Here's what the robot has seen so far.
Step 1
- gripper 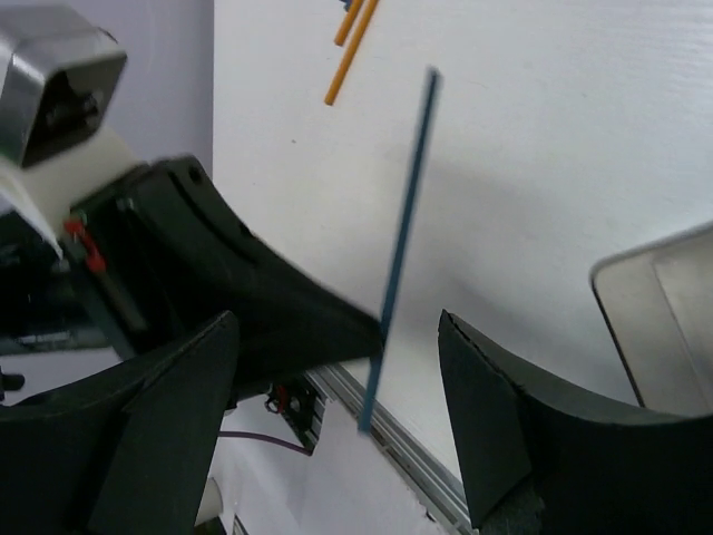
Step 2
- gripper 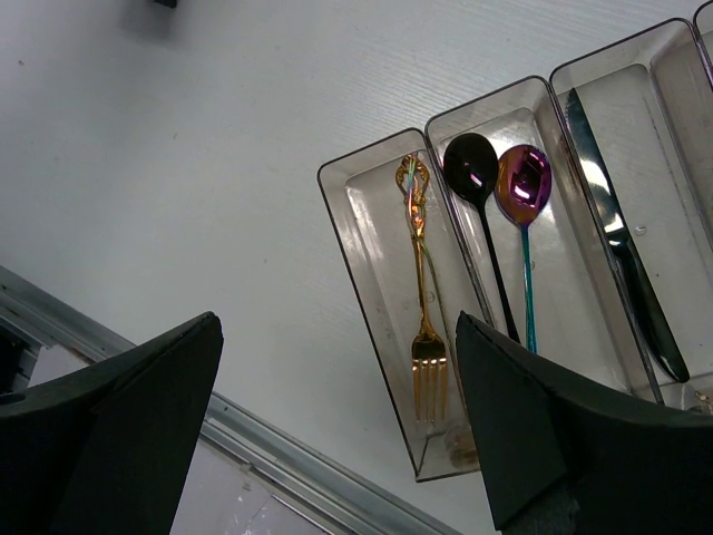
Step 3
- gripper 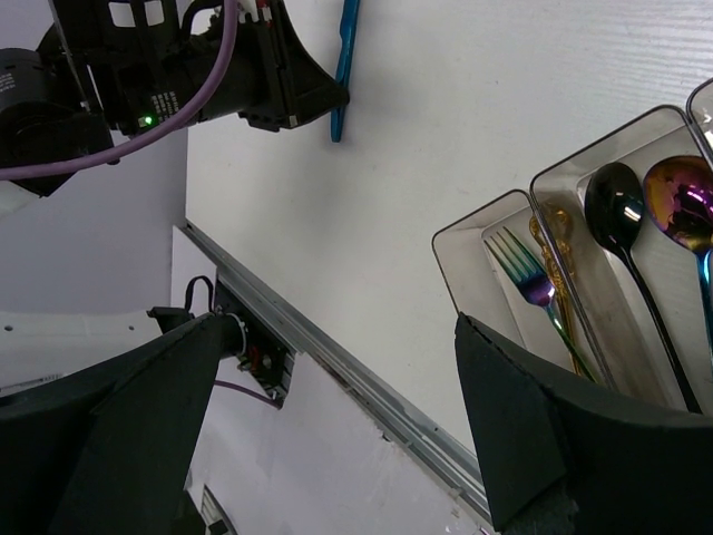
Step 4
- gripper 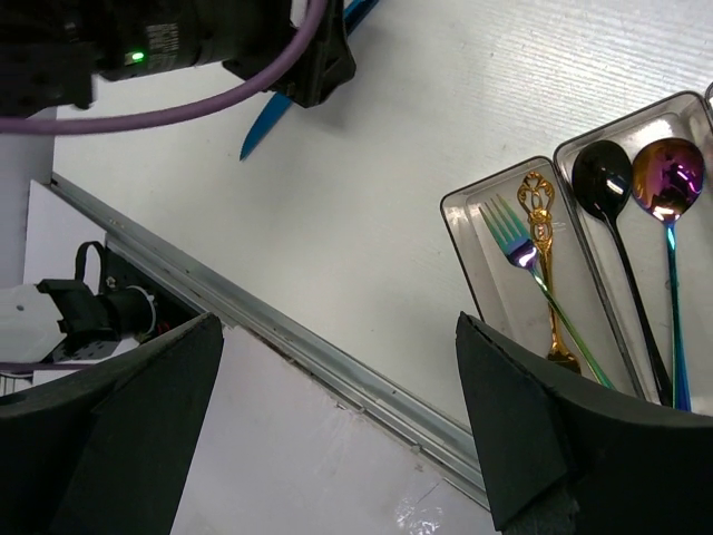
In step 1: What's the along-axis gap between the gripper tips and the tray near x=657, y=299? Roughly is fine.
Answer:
5 centimeters
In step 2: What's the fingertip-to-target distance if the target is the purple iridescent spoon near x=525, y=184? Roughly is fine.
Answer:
22 centimeters
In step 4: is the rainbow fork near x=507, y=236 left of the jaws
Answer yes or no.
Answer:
No
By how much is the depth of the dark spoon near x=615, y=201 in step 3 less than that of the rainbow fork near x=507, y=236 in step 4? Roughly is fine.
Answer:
8 centimeters
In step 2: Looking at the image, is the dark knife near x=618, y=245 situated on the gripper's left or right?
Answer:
Right
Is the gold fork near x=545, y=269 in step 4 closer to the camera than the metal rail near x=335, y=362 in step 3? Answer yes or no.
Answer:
Yes
